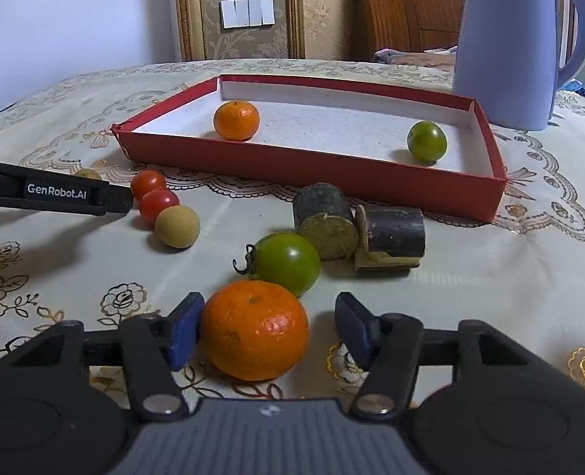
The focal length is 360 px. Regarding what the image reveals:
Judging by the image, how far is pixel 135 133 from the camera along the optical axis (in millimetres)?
276

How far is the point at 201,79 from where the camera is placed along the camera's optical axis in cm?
53.5

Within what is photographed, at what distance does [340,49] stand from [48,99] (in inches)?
39.43

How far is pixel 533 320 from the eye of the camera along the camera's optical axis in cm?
15.2

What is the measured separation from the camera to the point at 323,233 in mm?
186

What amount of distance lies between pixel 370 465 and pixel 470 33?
48.2cm

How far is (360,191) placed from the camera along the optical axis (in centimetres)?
24.2

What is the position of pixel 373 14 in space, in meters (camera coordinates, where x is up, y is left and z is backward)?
(0.760, -0.292, -1.061)

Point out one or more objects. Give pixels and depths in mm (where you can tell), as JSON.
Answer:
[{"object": "red tray", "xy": [313, 175]}, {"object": "green tomato", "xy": [287, 262], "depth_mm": 161}, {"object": "green fruit", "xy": [426, 140], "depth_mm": 270}, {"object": "lilac kettle", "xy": [512, 39], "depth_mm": 326}]

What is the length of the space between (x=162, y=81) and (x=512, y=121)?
0.55 m

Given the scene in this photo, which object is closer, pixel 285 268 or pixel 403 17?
pixel 285 268

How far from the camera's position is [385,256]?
0.581 ft

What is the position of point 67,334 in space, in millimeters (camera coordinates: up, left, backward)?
(-26, 56, -77)

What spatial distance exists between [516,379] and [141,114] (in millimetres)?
355

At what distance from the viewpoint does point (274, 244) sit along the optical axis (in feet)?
0.54

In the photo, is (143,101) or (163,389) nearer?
(163,389)

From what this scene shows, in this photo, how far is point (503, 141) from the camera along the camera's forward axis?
0.33 meters

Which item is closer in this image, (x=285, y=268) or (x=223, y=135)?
(x=285, y=268)
